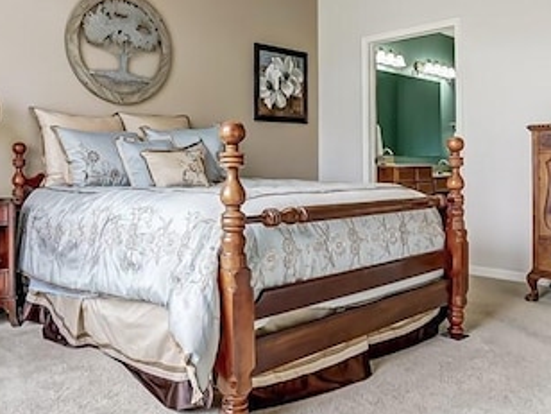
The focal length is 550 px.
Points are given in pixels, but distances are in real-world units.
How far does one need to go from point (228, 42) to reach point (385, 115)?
2.68 metres

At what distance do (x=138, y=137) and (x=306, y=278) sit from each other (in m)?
1.81

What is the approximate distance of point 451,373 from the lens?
2438mm

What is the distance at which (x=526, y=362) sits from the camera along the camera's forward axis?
258 cm

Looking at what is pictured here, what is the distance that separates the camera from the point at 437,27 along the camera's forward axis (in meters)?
4.70

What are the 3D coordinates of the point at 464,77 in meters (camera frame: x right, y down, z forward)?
(1.54, -1.06, 4.53)

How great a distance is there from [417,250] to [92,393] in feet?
5.30

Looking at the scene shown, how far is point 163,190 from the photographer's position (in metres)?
2.69

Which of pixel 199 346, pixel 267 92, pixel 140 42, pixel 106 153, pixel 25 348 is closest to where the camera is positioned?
pixel 199 346

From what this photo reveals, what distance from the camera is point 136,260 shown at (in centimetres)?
225

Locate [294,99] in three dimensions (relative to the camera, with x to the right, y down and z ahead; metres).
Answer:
(0.18, -1.07, 5.38)

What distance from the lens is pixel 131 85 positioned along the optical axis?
4.09 m

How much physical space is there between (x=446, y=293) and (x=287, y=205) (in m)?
1.23

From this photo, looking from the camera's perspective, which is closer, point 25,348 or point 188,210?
point 188,210

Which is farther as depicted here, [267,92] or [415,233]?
[267,92]

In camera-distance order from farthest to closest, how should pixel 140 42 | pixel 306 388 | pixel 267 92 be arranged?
pixel 267 92, pixel 140 42, pixel 306 388

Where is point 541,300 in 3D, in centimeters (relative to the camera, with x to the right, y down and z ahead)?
(174, 60, 376)

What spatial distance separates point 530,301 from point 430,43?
4272mm

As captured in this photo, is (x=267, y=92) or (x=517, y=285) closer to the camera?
(x=517, y=285)

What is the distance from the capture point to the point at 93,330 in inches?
102

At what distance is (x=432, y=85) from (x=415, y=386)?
549cm

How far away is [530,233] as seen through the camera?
4265 mm

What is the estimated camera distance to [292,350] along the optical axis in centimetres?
210
